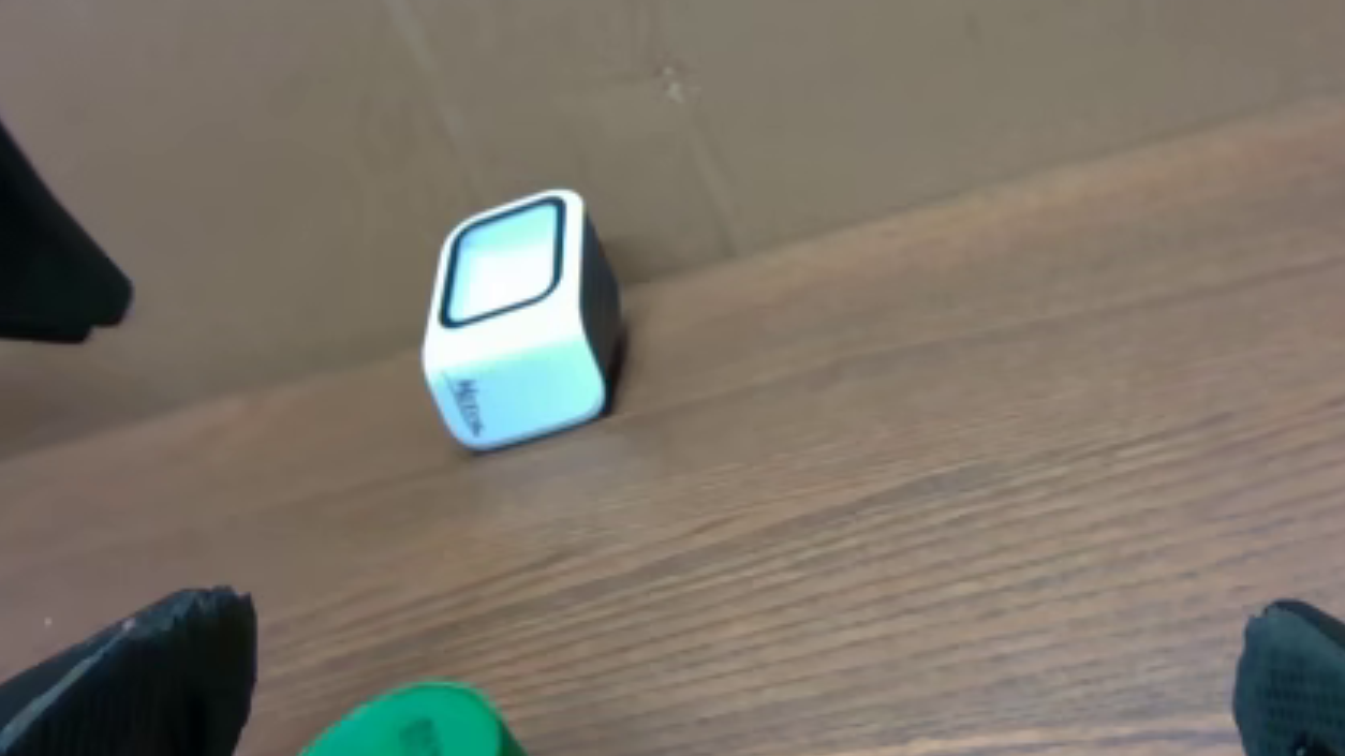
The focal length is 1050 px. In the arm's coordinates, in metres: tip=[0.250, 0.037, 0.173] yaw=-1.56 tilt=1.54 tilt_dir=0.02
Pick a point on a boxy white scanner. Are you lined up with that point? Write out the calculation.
Boxy white scanner: pixel (529, 316)
Where the gripper would land if lowered vertically: below the image
Offset right in the image ≈ -0.165 m
Offset up in the image ≈ 0.392 m
Image right, in the arm's axes = (cos(yaw), sin(yaw)) = (cos(-1.56), sin(-1.56)) = (0.011, -1.000)
Image up, in the arm's axes = (-sin(yaw), cos(yaw)) = (1.000, 0.011)
Move = offset right × image right + offset up × image up = -0.165 × (0.011, -1.000) + 0.392 × (1.000, 0.011) = (0.390, 0.169) m
New position = tip + move = (0.250, 0.037) + (0.390, 0.169) = (0.640, 0.206) m
Length of the move = √(0.390² + 0.169²) = 0.425 m
Lined up (within 0.02 m)? 0.425 ≥ 0.02, so no
